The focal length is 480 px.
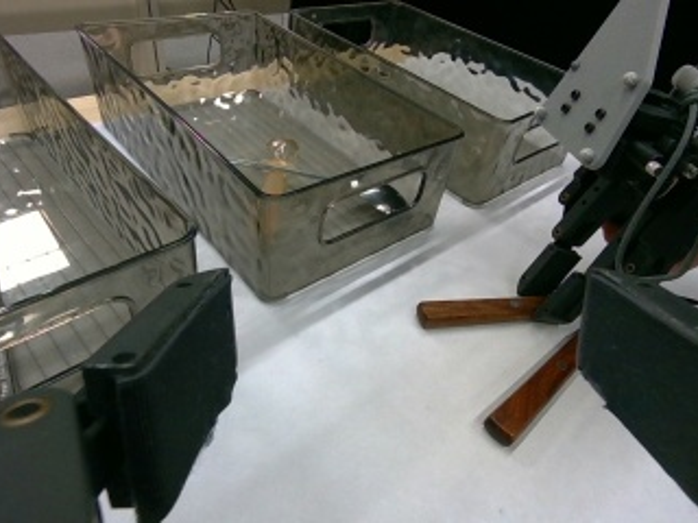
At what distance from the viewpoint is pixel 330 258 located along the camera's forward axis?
0.942 ft

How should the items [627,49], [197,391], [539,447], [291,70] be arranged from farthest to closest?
[291,70], [539,447], [627,49], [197,391]

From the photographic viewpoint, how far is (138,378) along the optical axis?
0.064 m

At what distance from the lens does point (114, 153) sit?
0.242m

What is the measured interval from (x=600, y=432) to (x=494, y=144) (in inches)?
8.05

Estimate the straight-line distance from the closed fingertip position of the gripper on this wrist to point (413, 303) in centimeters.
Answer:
18.2

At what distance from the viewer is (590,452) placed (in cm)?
23.0

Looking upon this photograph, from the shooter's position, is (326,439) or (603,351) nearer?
(603,351)

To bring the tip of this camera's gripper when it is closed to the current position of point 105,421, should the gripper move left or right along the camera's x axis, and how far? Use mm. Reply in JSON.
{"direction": "left", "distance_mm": 48}

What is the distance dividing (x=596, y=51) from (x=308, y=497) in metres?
0.243

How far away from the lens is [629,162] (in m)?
0.234

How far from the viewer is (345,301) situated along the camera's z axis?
0.286 meters

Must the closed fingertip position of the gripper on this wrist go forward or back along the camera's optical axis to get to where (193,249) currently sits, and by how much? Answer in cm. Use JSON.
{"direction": "forward", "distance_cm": 9.1}

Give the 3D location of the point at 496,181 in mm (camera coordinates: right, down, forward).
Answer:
(118, -63, 372)

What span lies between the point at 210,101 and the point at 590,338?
0.443 m

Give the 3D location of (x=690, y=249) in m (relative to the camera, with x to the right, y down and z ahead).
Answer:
(0.161, -0.006, 0.215)

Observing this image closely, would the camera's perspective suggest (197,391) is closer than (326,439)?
Yes

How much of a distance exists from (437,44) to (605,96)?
34.8 cm

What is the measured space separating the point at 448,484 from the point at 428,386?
2.02 inches

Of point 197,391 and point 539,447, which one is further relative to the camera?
point 539,447

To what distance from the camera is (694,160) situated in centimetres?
21.0

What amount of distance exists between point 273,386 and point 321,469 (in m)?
0.048

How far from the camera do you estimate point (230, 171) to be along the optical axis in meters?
0.242

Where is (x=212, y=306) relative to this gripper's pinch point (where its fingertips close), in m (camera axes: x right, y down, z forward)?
(-0.040, 0.001, -0.026)

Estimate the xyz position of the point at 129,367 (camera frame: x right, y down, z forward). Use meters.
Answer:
(-0.029, 0.014, 0.065)

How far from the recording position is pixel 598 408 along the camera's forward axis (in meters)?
0.249

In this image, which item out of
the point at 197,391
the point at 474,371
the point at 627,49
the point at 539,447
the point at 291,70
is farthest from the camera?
the point at 291,70
